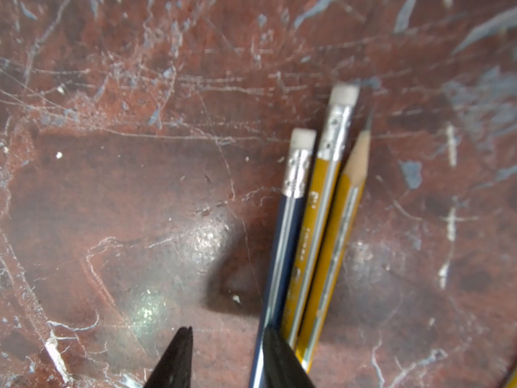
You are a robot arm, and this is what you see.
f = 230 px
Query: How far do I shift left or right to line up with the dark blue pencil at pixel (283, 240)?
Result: 20mm to the right.
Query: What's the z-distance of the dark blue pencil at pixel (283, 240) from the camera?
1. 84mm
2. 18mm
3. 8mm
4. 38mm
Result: 1
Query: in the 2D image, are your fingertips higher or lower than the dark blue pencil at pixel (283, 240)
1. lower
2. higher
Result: 1
